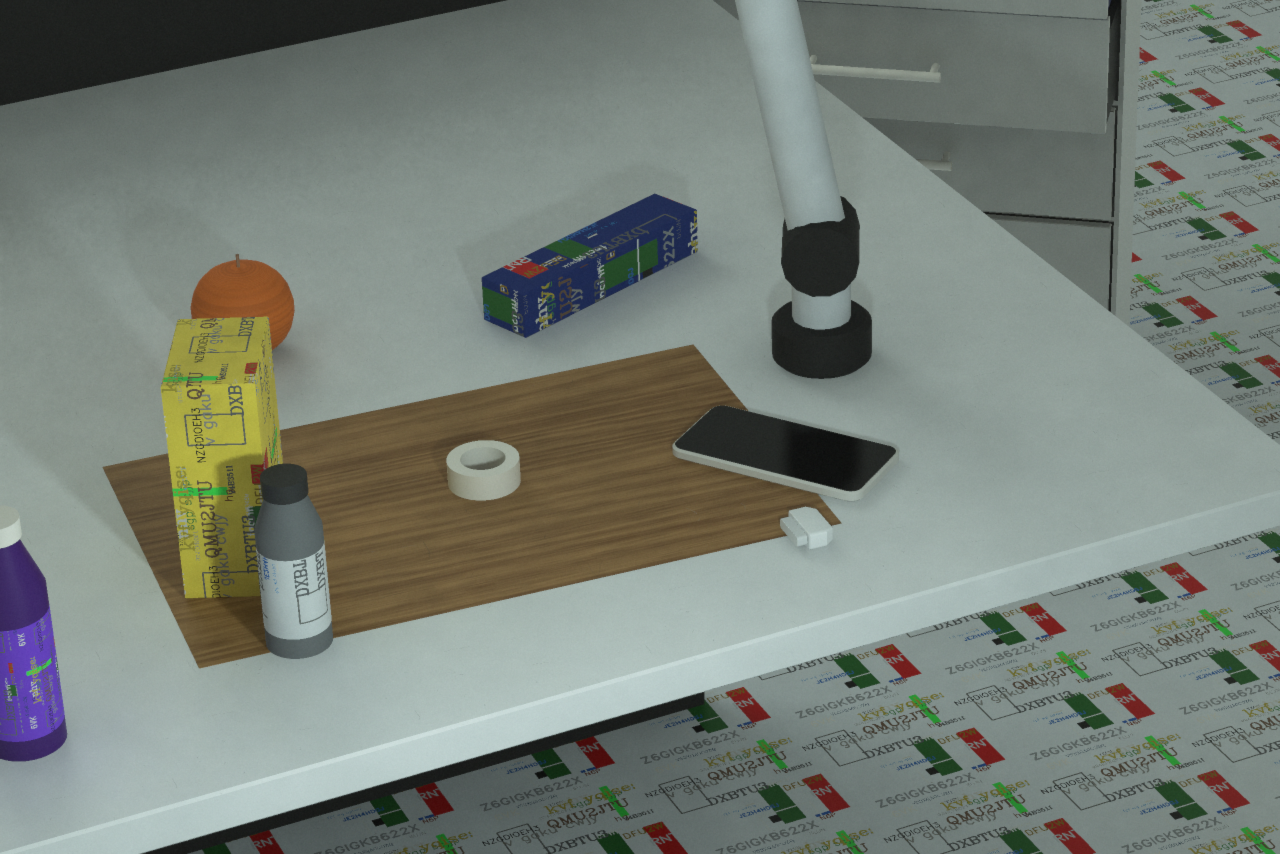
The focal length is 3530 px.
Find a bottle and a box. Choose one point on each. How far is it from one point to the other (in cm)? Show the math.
Bottle: pixel (292, 566), depth ≈ 225.4 cm
Box: pixel (220, 448), depth ≈ 230.0 cm
Gap across the image ≈ 9.1 cm
Depth gap = 230.0 - 225.4 = 4.6 cm
Straight-line distance = sqrt(gap across the image^2 + depth gap^2) = sqrt(9.1^2 + 4.6^2) = 10.2 cm
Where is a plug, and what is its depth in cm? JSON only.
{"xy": [807, 528], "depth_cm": 238.3}
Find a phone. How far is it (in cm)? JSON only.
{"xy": [786, 453], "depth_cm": 248.1}
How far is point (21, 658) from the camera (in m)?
2.16
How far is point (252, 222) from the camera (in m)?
2.85
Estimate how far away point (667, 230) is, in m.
2.74
